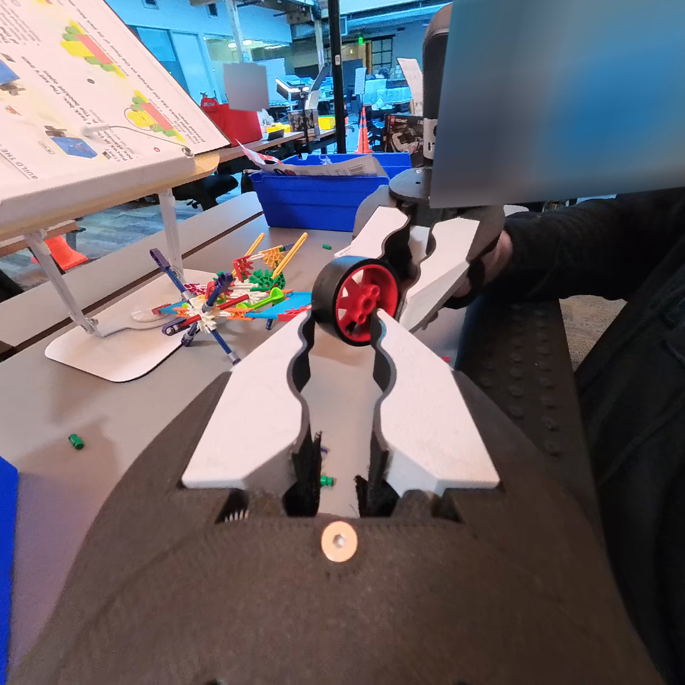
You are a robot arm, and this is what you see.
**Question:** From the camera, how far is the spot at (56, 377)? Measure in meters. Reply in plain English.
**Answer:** Around 0.320 meters.

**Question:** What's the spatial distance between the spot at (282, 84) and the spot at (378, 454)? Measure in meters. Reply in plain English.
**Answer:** About 3.550 meters, straight-line.

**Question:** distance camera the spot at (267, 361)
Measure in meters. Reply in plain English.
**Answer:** Roughly 0.098 meters from the viewpoint.

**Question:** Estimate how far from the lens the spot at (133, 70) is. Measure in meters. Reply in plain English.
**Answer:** Looks like 0.345 meters.

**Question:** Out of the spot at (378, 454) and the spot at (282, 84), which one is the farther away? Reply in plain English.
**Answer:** the spot at (282, 84)

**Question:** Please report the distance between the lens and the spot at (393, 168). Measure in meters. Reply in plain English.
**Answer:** The depth is 0.642 meters.

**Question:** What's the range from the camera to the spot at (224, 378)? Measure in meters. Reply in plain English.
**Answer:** Looks like 0.090 meters.

